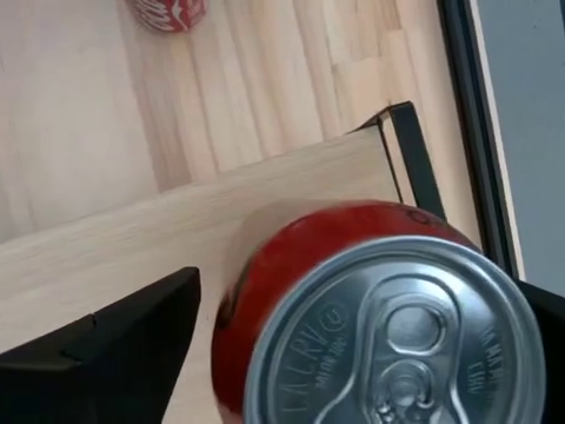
Camera-to-surface at 48,253 range? In millimeters, please.
=> 174 mm.
Has the surface at 105,408 got more than 28 mm of space between it and the camera? (yes/no)
=> Yes.
Check which of the surface at 551,123 and the red can near 374,318 is farther from the camera.
=> The surface at 551,123.
How far apart, point to point, are the surface at 48,253 and the red can near 374,318? In millimeters, please.
=> 160 mm.
Which of these is closer to the viewer: the surface at 371,130 or the surface at 550,98?
=> The surface at 371,130.
please estimate depth for the surface at 34,152
In millimeters, please.
=> 305 mm.
depth of the surface at 25,143
In millimeters, please.
=> 304 mm.
